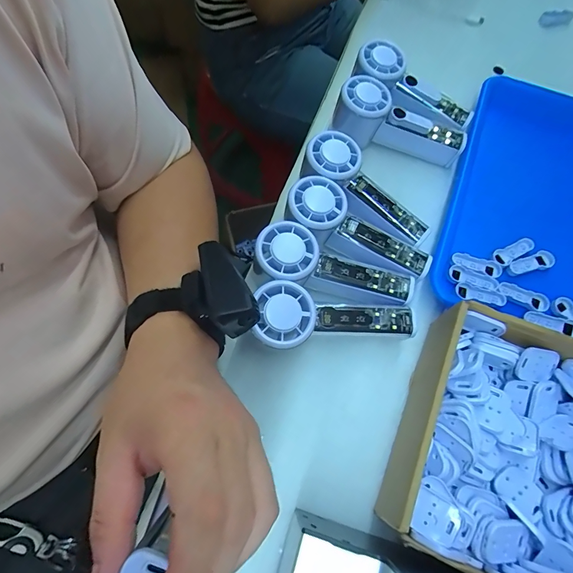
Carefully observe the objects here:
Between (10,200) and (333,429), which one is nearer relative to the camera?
(10,200)

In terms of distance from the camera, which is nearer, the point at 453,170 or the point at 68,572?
the point at 68,572

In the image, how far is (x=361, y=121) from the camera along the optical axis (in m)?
0.405

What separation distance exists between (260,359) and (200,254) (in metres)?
0.129

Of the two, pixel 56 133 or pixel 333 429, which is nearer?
pixel 56 133

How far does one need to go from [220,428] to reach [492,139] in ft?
2.093

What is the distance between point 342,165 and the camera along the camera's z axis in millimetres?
361

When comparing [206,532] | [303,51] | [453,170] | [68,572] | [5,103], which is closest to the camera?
[206,532]

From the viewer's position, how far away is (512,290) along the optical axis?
0.378 metres

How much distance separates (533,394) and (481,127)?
44.4 cm

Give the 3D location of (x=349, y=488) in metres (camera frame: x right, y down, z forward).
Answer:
(0.054, 0.175, 0.317)

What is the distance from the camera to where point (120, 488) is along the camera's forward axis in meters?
0.179

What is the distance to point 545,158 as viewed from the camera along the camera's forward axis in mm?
576

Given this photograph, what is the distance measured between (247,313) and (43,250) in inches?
5.41

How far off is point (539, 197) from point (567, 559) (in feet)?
1.926

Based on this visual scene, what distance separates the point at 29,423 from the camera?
9.72 inches

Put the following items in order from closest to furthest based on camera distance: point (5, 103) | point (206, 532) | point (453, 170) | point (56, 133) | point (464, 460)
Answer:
point (206, 532) → point (5, 103) → point (56, 133) → point (464, 460) → point (453, 170)

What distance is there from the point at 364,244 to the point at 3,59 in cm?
28.6

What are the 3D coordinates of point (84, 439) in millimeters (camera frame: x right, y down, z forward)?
(-176, 134, 319)

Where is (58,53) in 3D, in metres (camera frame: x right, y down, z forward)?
(-0.123, -0.126, 0.198)

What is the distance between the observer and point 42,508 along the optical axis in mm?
340

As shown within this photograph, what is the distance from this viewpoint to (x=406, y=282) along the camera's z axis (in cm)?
34.7

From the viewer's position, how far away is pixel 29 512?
0.336 meters
